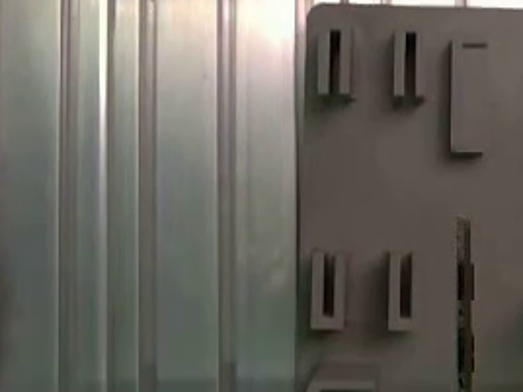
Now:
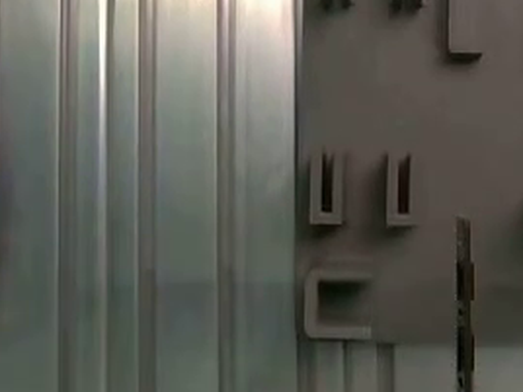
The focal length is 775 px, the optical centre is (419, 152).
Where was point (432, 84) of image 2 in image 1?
[434, 180]
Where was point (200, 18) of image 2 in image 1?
[200, 112]
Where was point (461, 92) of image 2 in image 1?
[463, 188]
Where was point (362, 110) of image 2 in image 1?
[363, 206]
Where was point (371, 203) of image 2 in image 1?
[373, 302]
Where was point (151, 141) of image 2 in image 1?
[151, 237]
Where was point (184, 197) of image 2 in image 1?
[185, 294]
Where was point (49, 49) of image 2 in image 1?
[48, 142]
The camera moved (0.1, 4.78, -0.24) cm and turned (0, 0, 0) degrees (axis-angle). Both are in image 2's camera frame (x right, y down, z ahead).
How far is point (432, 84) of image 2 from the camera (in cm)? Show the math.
Match in image 1: (434, 180)
Lens distortion: small
Without the rotation = (434, 180) rotated by (0, 0, 0) degrees = (434, 180)
Disparity in y = 180 - 84 = 96 px
Pixels from centre = 180 - 152 = 28 px
Depth = (focal length · move down - pixels from centre · move ahead) / disparity = (775 · 4.78 - 28 · (-0.24)) / 96 = (3704.5 - (-6.72)) / 96 = 3711.22 / 96 = 38.7 cm
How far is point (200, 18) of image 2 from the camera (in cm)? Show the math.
Match in image 1: (200, 112)
Lens distortion: small
Without the rotation = (200, 112) rotated by (0, 0, 0) degrees = (200, 112)
Disparity in y = 112 - 18 = 94 px
Pixels from centre = 112 - 152 = -40 px
Depth = (focal length · move down - pixels from centre · move ahead) / disparity = (775 · 4.78 - (-40) · (-0.24)) / 94 = (3704.5 - 9.6) / 94 = 3694.9 / 94 = 39.3 cm
